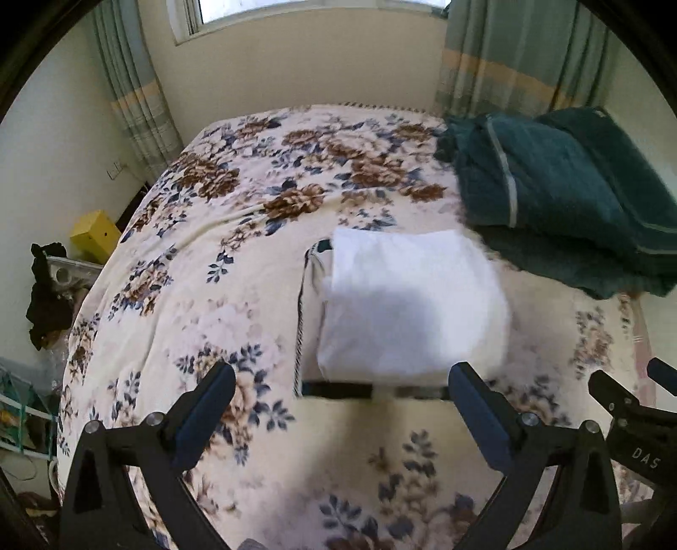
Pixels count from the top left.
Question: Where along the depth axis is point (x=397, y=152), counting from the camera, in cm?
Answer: Around 69.3 centimeters.

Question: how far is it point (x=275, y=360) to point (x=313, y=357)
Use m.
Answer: Around 0.180 meters.

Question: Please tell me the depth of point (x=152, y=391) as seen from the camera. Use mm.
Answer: Around 384 millimeters.

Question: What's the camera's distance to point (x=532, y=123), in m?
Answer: Around 0.483 meters.

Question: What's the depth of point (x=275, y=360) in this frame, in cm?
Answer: Around 42.9 centimeters.

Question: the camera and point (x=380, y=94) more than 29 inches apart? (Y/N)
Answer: Y.

